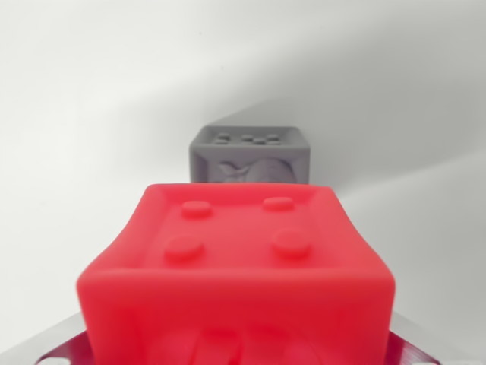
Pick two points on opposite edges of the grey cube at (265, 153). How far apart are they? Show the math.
Real span: about 5.2 cm
Edge pixels: (190, 153), (309, 154)
Apparent span = sqrt((309 - 190)^2 + (154 - 153)^2) = 119 px
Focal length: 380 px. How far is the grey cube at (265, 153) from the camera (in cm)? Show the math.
Distance = focal length * real span / apparent span = 380 * 5.2 / 119 = 16.6 cm
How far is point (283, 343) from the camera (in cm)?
7.3
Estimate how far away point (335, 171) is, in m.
0.224
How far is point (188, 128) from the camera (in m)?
0.218
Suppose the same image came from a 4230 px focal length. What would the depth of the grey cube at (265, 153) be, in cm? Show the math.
Distance = focal length * real span / apparent span = 4230 * 5.2 / 119 = 184.8 cm
